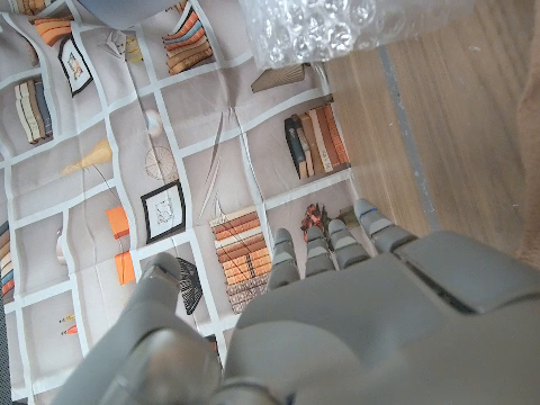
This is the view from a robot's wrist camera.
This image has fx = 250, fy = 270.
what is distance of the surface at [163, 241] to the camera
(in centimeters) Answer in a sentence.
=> Along the camera's viewing axis, the surface at [163, 241] is 55.6 cm out.
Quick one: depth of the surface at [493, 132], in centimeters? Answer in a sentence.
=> The range from the camera to the surface at [493, 132] is 13.8 cm.
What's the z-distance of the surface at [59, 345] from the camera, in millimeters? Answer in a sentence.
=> The distance from the camera to the surface at [59, 345] is 572 mm.
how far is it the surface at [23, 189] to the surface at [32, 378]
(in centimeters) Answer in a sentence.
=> The segment joining the surface at [23, 189] and the surface at [32, 378] has a length of 40.8 cm.
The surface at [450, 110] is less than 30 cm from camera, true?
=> Yes.
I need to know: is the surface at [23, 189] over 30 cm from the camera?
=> Yes.
